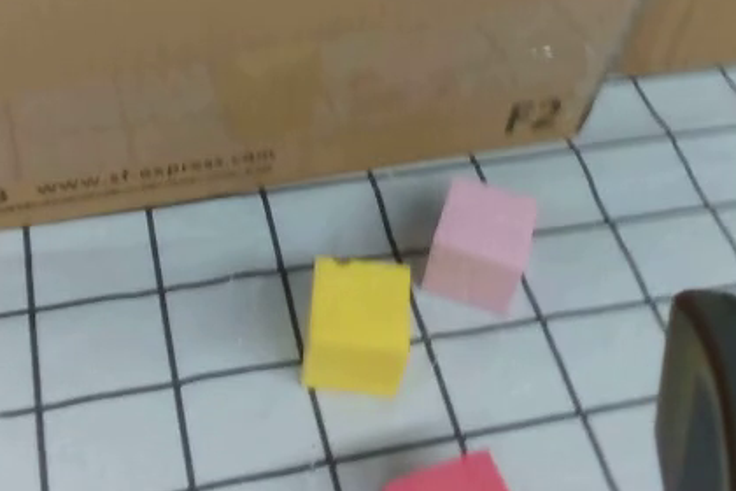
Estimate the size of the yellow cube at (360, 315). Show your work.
Physical span ≈ 4.9 cm
Opposite edges: (353, 390), (366, 261)
Span in pixels = √((366 - 353)² + (390 - 261)²) = 130 px
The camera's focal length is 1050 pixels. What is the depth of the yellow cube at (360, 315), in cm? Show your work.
Depth = focal length · physical span / span in pixels = 1050 · 4.9 / 130 = 39.6 cm
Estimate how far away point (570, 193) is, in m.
0.492
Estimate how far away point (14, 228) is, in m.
0.444
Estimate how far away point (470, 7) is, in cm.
40.7
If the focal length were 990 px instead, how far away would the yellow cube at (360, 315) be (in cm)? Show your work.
Depth = focal length · physical span / span in pixels = 990 · 4.9 / 130 = 37.3 cm
